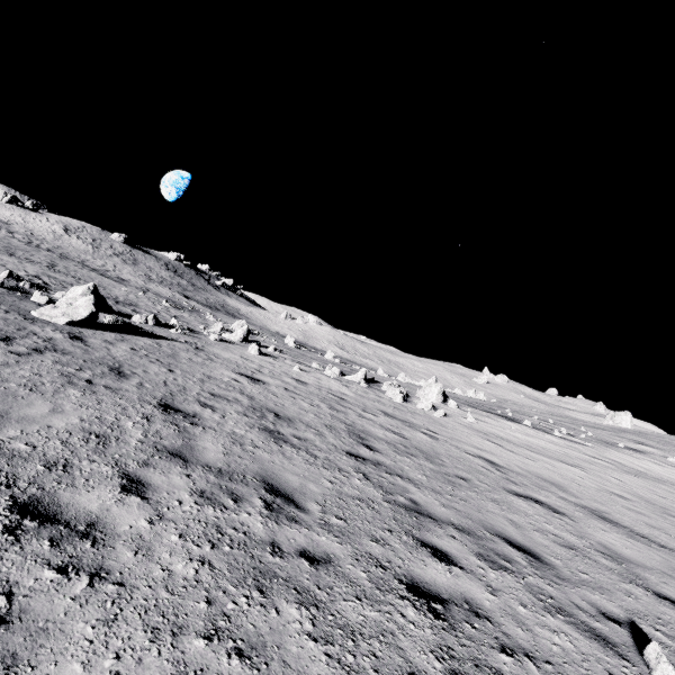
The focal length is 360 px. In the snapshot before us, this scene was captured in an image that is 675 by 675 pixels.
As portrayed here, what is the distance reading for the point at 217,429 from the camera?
23.3 ft

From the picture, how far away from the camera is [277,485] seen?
5521 millimetres

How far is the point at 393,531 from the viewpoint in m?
5.20

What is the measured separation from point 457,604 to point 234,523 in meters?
2.69

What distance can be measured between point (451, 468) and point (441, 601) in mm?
5637

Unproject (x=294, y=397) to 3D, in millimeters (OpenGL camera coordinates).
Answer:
(-1483, -2083, -12193)

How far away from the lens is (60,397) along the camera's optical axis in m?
6.16

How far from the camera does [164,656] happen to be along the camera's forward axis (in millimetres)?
2453

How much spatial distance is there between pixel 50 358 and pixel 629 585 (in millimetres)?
11998

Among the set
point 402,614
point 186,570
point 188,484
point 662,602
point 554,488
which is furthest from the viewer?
point 554,488

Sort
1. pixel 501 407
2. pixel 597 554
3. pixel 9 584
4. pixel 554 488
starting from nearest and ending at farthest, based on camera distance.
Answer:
pixel 9 584
pixel 597 554
pixel 554 488
pixel 501 407

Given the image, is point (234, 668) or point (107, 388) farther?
point (107, 388)

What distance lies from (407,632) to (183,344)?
1532 centimetres

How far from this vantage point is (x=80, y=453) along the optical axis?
4640 mm

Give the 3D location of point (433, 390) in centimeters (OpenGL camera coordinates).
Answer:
(557, -317, -2090)

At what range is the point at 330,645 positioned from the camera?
2.97m

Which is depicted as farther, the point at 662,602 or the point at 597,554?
the point at 597,554

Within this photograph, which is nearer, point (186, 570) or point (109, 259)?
point (186, 570)

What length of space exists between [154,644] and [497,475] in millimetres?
9518

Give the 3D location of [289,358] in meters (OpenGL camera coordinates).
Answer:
(-3.38, -1.54, -25.25)

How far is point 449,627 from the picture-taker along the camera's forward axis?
362cm

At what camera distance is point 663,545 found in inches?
323

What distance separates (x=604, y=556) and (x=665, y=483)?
41.9ft
